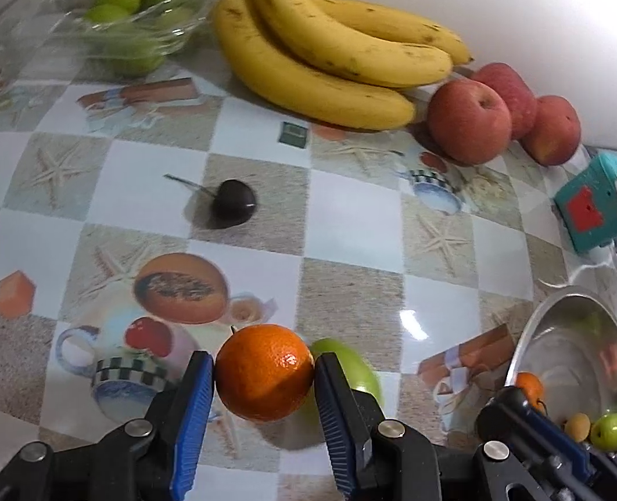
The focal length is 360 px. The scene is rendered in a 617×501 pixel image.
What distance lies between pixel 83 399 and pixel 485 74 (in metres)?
0.405

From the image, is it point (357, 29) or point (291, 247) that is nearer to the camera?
point (291, 247)

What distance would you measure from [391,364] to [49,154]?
255 mm

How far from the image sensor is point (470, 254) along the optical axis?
0.242 meters

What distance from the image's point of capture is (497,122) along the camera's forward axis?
0.779 ft

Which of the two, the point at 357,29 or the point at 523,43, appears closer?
the point at 357,29

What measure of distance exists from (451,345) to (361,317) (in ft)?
0.219

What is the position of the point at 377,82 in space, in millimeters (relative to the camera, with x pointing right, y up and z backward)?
(52, 119, -232)

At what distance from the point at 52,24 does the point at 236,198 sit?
0.260 meters

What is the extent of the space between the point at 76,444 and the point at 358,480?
15.5cm

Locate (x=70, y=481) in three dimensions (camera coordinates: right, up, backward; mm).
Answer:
(-48, -49, -50)

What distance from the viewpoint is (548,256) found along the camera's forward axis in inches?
10.75

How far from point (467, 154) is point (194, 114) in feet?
0.683

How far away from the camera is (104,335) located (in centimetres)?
16.0

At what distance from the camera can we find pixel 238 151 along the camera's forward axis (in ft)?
0.724

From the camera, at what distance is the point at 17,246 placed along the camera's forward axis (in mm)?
159

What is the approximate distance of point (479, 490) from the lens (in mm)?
56

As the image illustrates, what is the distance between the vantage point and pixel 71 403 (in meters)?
0.141

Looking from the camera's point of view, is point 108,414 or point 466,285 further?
point 466,285

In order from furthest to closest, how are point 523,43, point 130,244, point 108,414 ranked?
1. point 523,43
2. point 130,244
3. point 108,414

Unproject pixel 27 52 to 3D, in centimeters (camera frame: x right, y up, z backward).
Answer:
(-22.5, 17.3, -19.3)

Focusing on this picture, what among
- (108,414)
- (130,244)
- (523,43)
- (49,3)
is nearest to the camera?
(108,414)

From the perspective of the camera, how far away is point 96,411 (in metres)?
0.144
